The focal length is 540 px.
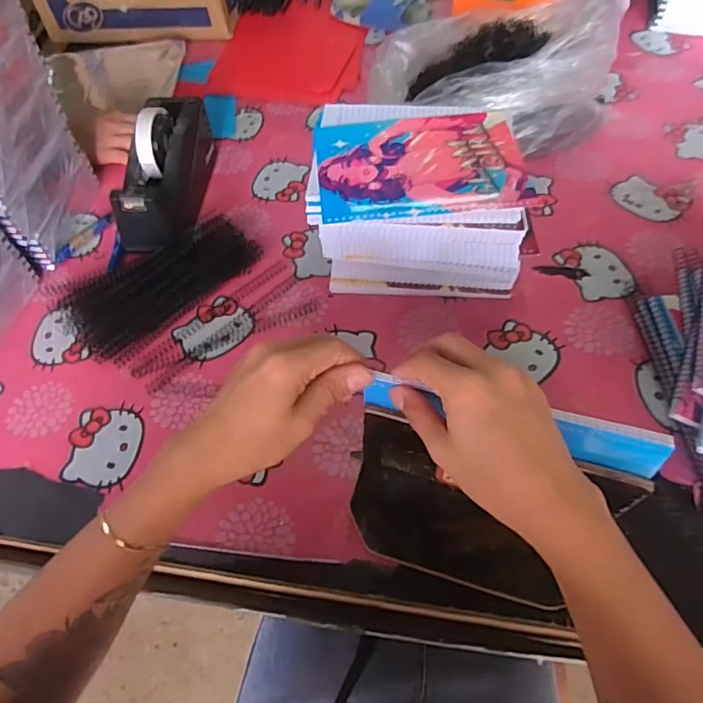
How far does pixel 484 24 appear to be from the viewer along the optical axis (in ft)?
2.37

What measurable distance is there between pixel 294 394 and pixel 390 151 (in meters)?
0.31

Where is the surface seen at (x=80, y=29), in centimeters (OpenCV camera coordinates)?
(-50.5, -60.1, 94.0)

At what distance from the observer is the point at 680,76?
0.83 m

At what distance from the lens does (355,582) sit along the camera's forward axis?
46.5 centimetres

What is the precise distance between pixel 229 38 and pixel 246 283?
588 millimetres

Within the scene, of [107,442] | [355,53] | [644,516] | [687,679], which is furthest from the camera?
[355,53]

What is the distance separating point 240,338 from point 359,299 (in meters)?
0.14

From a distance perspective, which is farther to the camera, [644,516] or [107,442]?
[107,442]

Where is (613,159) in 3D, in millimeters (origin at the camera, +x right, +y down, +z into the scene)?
(353, -262, 740)

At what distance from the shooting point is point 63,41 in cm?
95.8

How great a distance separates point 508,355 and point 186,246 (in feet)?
1.27

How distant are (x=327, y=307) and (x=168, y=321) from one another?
0.18m

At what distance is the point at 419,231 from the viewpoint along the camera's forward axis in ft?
1.76

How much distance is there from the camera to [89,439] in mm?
526

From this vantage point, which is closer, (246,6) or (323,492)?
(323,492)

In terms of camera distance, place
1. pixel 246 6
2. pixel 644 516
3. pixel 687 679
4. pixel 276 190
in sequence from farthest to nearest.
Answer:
pixel 246 6, pixel 276 190, pixel 644 516, pixel 687 679

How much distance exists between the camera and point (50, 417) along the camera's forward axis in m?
0.54

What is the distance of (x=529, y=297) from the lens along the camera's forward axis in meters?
0.60

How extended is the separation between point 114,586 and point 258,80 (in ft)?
2.57

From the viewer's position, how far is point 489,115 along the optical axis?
562 millimetres

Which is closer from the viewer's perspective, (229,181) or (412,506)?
(412,506)

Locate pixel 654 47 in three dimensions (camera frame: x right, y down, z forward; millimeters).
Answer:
(490, -496, 880)
